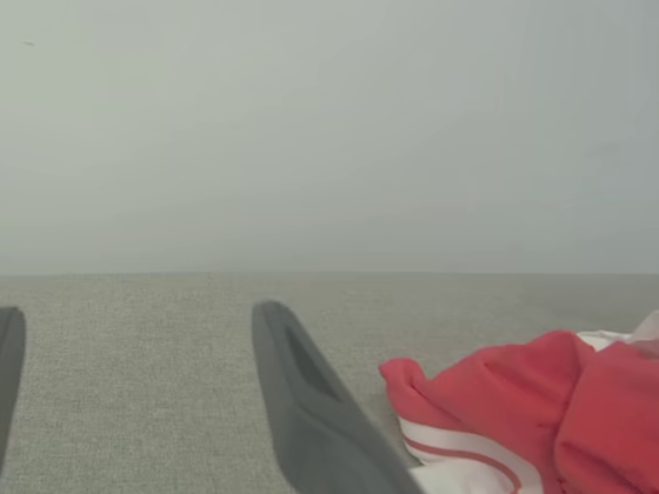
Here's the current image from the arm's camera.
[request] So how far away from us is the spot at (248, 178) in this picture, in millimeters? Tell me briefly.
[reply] The estimated depth of the spot at (248, 178) from the camera is 657 mm.
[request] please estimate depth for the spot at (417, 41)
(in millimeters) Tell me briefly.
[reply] The spot at (417, 41) lies at roughly 645 mm from the camera.
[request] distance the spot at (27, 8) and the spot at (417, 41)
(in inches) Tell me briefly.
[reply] The real-world distance between the spot at (27, 8) and the spot at (417, 41) is approximately 16 in.
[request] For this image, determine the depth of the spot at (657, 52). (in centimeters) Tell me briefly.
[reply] Looking through the camera, the spot at (657, 52) is about 73 cm away.
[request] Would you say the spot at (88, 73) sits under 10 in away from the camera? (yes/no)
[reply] no
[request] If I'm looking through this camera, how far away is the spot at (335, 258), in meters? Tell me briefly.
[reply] Relative to the camera, the spot at (335, 258) sits at a depth of 0.74 m.
